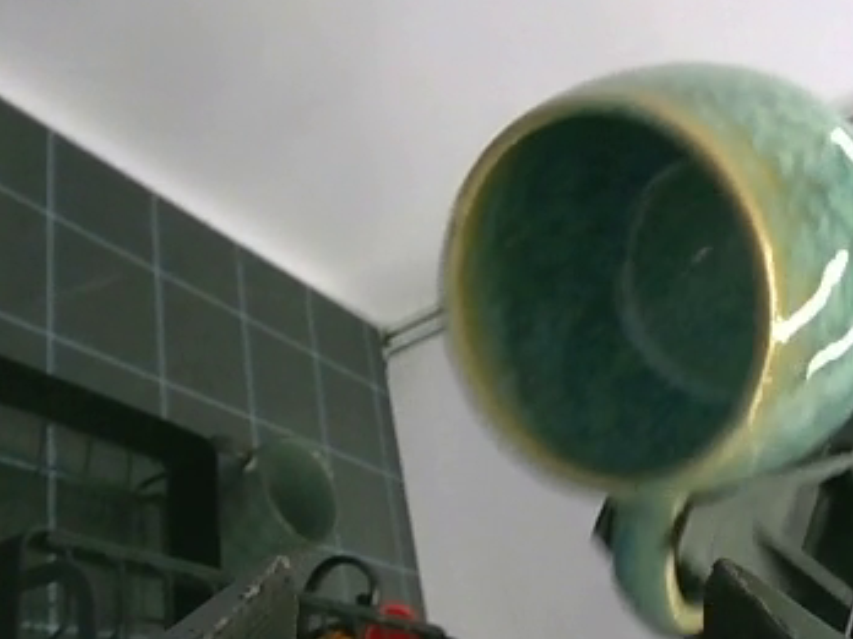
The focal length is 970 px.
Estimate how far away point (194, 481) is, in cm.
68.7
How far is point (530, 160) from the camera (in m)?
0.224
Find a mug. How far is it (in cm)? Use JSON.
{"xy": [672, 260], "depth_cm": 26.2}
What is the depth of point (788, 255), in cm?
19.7
